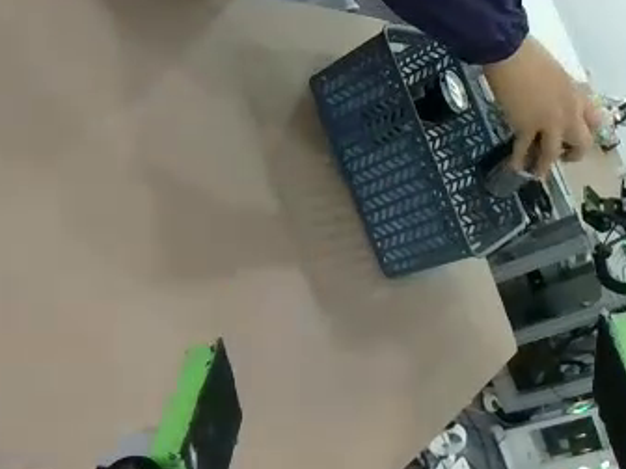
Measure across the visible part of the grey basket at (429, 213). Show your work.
Actual size ~ 27.3 cm
Opposite edges: (376, 37), (467, 256)
Size in pixels = sqrt((467 - 376)**2 + (256 - 37)**2) = 237 px
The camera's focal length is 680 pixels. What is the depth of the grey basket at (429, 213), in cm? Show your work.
Distance from the camera = focal length * actual size / size in pixels = 680 * 27.3 / 237 = 78.3 cm
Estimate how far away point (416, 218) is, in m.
0.79
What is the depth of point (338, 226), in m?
0.78
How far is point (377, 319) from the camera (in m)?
0.77
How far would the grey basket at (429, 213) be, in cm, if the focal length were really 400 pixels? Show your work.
Distance from the camera = focal length * actual size / size in pixels = 400 * 27.3 / 237 = 46.1 cm
